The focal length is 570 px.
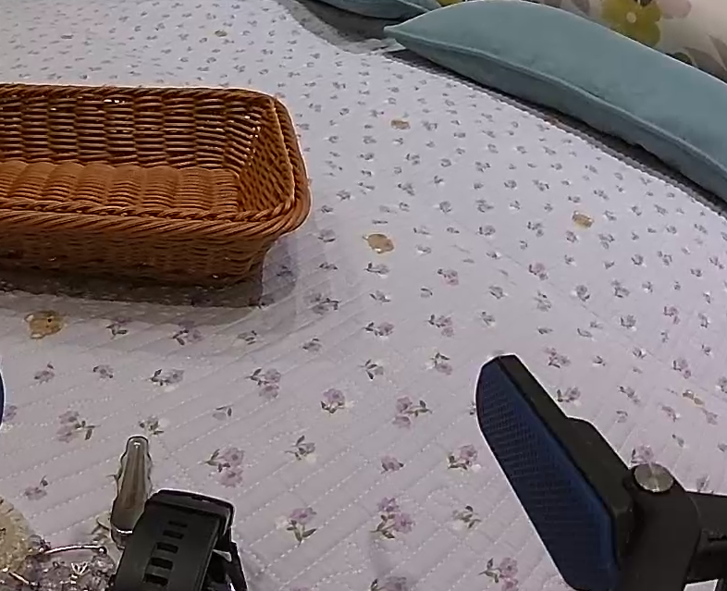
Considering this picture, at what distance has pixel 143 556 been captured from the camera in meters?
0.14

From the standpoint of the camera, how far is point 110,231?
25.1cm

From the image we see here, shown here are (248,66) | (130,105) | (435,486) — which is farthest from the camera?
(248,66)

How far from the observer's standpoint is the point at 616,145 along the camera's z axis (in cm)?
64.9

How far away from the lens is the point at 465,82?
2.415 ft

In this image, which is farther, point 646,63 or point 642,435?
point 646,63

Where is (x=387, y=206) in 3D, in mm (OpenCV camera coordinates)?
(19, -69, 443)

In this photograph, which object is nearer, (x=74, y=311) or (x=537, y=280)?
(x=74, y=311)

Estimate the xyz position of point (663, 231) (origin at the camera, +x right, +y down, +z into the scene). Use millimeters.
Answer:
(300, -49, 506)

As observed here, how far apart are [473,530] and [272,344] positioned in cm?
14.1

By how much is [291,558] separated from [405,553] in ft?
0.15

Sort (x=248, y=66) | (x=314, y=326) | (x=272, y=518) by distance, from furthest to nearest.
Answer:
(x=248, y=66) > (x=314, y=326) > (x=272, y=518)

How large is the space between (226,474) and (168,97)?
29.3 cm

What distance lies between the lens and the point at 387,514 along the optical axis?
225mm

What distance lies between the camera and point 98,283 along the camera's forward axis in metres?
0.30

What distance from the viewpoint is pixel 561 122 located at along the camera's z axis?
678mm

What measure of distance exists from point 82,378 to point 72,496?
0.221 ft

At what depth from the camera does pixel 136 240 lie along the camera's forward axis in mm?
272

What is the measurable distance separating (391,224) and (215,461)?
24.2 cm

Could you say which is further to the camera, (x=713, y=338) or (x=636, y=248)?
(x=636, y=248)

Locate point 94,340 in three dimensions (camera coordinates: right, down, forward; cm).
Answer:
(-13.5, 2.7, 26.7)

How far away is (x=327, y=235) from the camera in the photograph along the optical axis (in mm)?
387

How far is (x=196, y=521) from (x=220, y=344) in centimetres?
14.7
